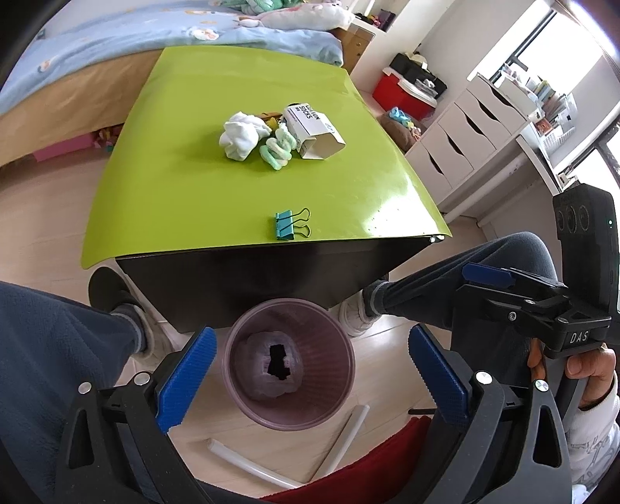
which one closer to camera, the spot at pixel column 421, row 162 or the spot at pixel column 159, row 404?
The spot at pixel column 159, row 404
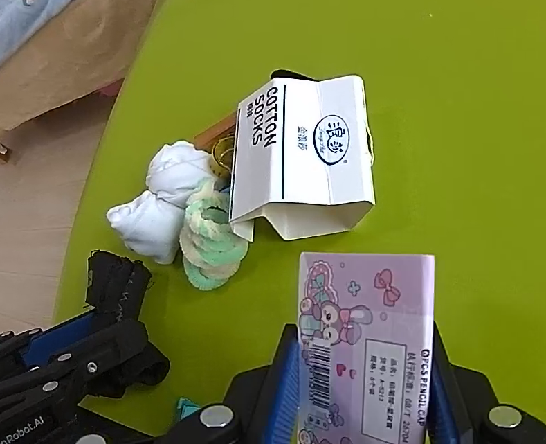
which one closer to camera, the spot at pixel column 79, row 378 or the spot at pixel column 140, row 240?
The spot at pixel column 79, row 378
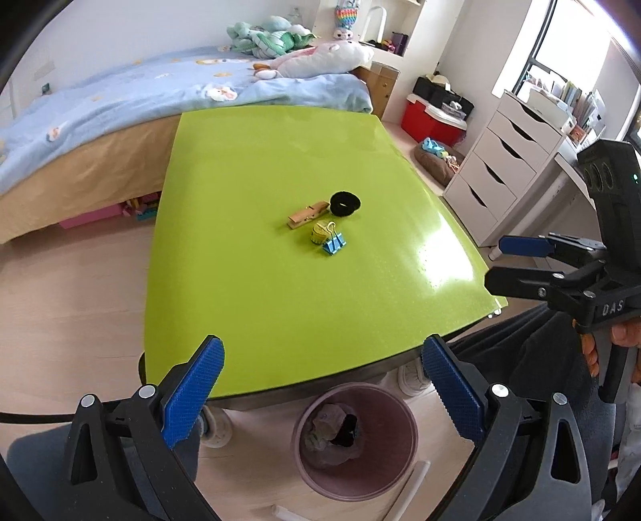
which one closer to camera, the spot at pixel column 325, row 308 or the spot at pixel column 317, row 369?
The spot at pixel column 317, row 369
